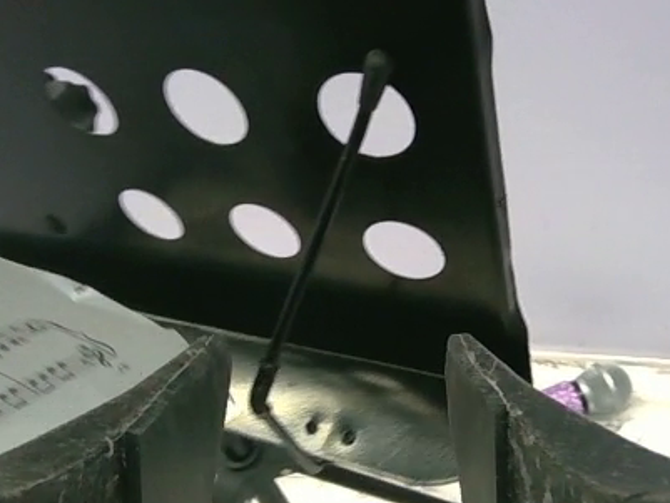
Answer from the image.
From the lens, the point at (630, 97) is about 52.1 centimeters away.
Of the two, the point at (540, 119) and the point at (288, 49), the one nearest the camera is the point at (288, 49).
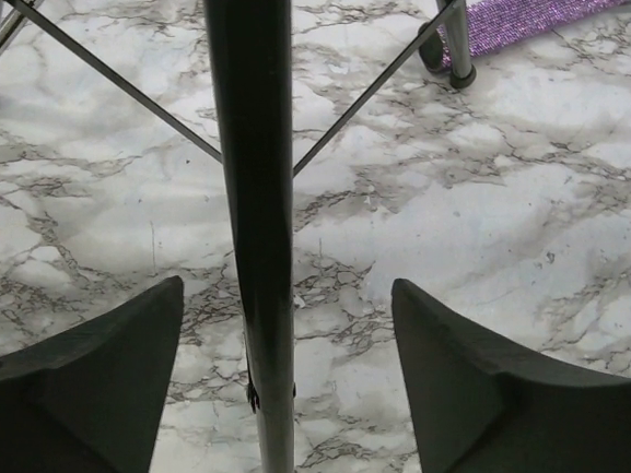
From the lens, the point at (208, 142) is about 30.0 centimeters away.
Of the two, the point at (20, 270) and the point at (503, 122), the one nearest the camera is the point at (20, 270).
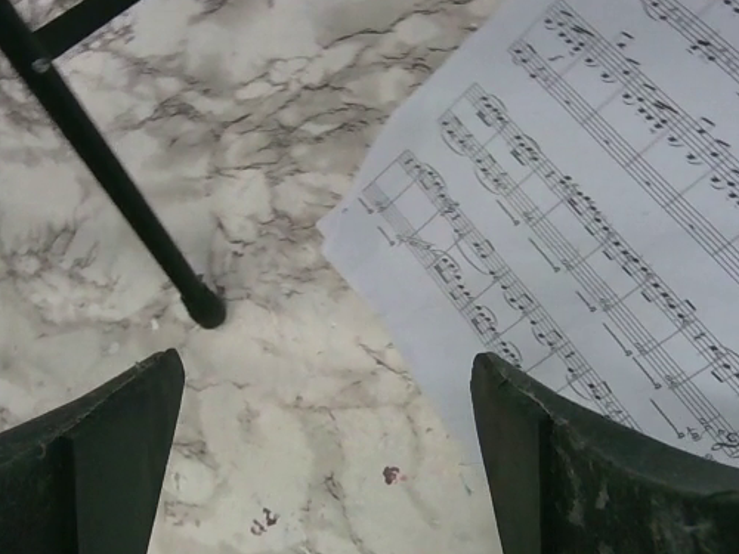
From the lens, the point at (185, 219) is about 33.6 centimeters away.
Of the two, the point at (358, 522) and the point at (65, 442), the one nearest the camera is the point at (65, 442).
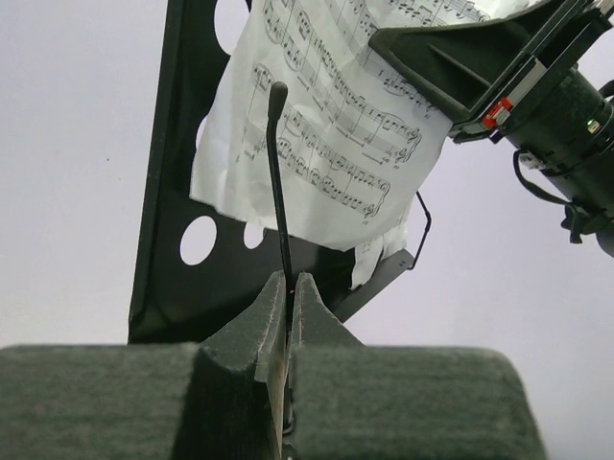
From the lens, the point at (14, 289) is about 47.1 centimeters away.
Of the two, the point at (396, 262) and the point at (468, 339), the one nearest the camera is the point at (396, 262).
